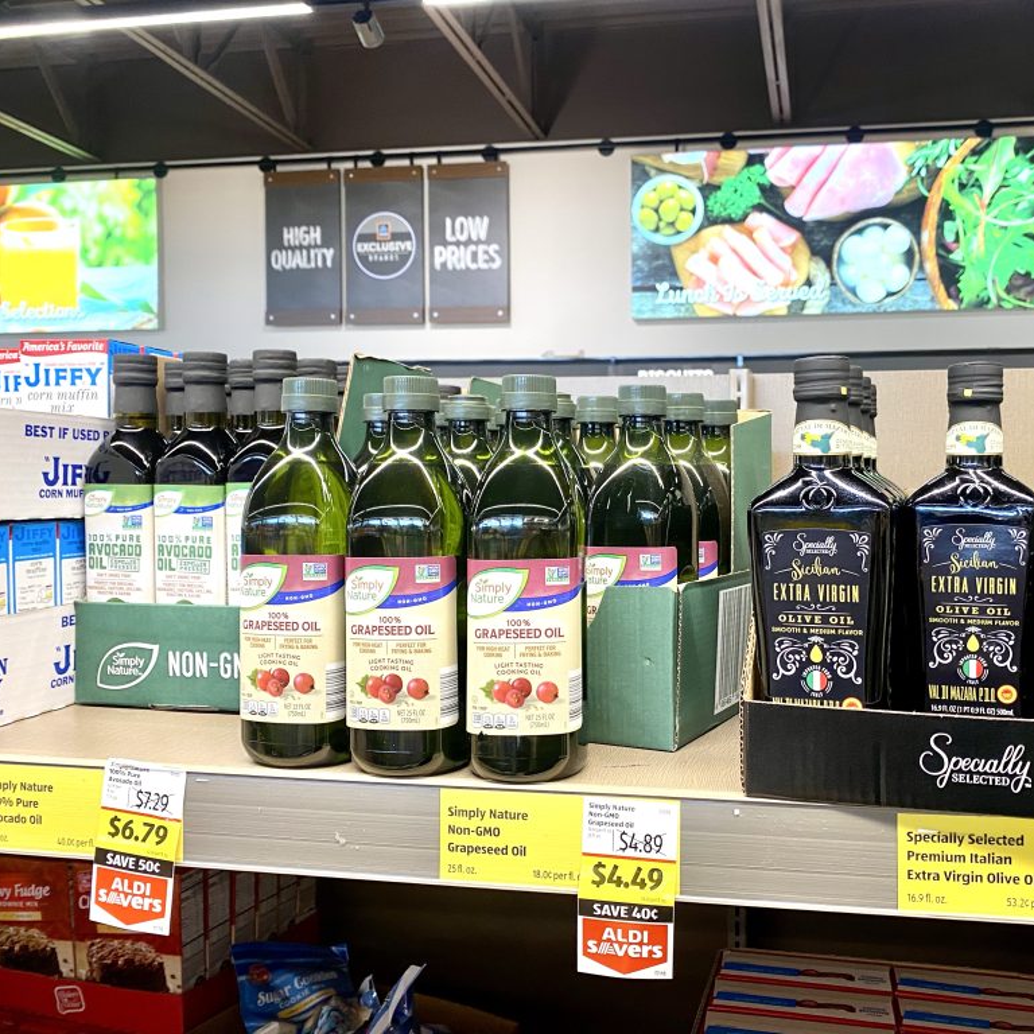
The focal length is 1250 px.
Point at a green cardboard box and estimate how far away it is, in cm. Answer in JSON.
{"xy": [159, 656], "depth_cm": 101.0}
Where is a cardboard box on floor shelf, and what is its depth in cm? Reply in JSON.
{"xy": [1015, 745], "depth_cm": 72.3}
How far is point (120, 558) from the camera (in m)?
1.02
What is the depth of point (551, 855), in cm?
78.7
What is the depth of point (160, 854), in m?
0.83
